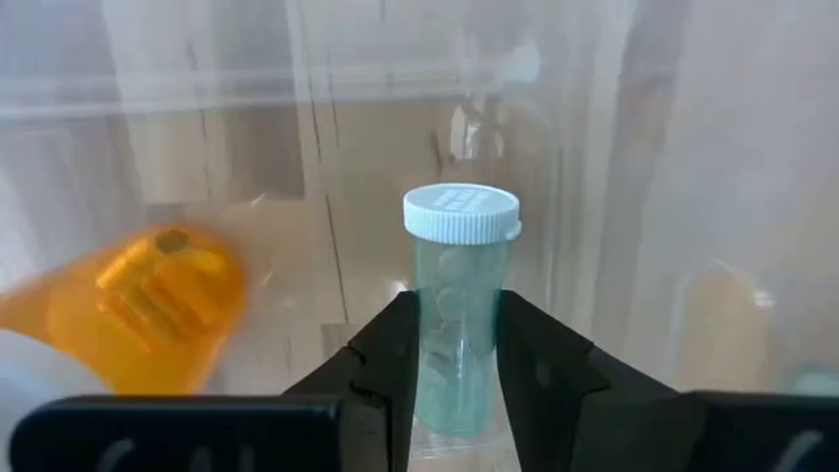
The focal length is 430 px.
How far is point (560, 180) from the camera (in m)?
0.127
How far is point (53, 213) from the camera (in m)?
0.120
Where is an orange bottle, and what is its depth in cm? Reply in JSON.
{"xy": [138, 308], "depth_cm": 10.5}
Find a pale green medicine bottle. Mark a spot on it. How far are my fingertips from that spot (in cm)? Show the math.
Where the fingertips would meet: pixel (461, 313), depth ≈ 11.0 cm
Pale green medicine bottle: pixel (462, 215), depth ≈ 9.0 cm
Forward = object depth - fingertip depth = 9.0 - 11.0 = -2.0 cm
Right of the fingertips ≈ -0.2 cm
Down from the fingertips ≈ -2.4 cm
Straight-line distance = sqrt(forward^2 + right^2 + down^2) = sqrt((-2.0)^2 + (-0.2)^2 + (-2.4)^2) = 3.1 cm
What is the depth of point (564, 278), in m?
0.138
